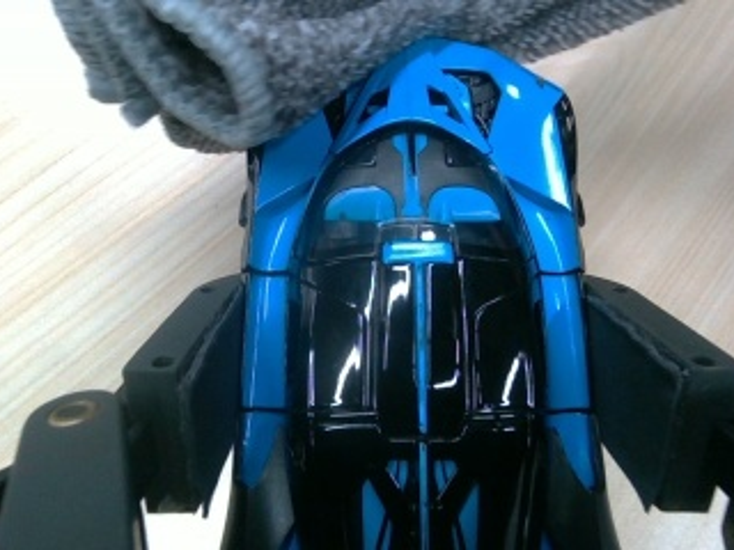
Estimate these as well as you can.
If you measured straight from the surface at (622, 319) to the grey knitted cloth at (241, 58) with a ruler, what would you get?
~7.6 centimeters
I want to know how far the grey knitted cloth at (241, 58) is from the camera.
8.7 centimeters from the camera.
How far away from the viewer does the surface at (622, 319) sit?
Somewhere near 7.3 centimeters.
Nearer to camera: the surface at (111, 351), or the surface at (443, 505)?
The surface at (443, 505) is closer.
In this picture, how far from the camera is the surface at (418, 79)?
Approximately 9.6 centimeters.
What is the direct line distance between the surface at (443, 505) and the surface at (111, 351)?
13.5 centimeters
